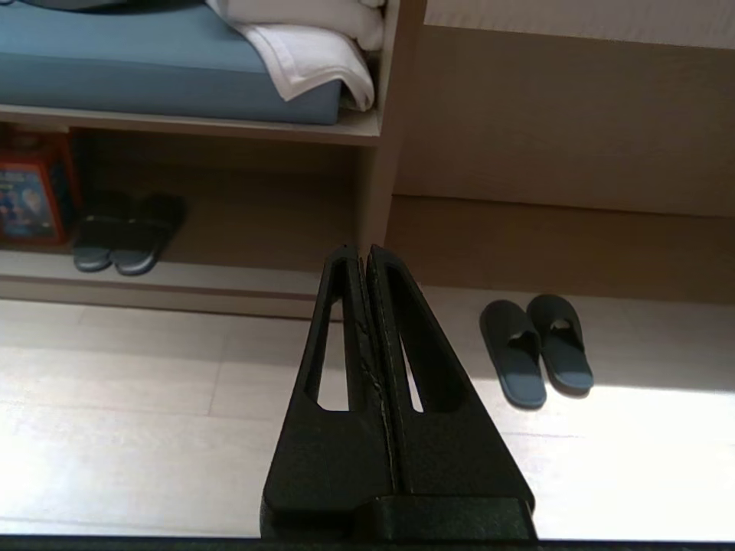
What is the depth value of the slippers near (x=532, y=348) (centimetres)? No need to be exact.

Approx. 104 cm

Could you check which is nearer to the camera, the spot at pixel (x=429, y=272) or the spot at pixel (x=225, y=525)?

The spot at pixel (x=225, y=525)

Is the spot at pixel (x=66, y=36) less than 120 cm out from the lens?

Yes

between the spot at pixel (x=703, y=171) and the spot at pixel (x=246, y=27) which is further from camera

The spot at pixel (x=703, y=171)

How long would a straight line from the slippers near (x=532, y=348) to the spot at pixel (x=66, y=36) be (centimetres)? No need to be exact.

Approx. 102 cm

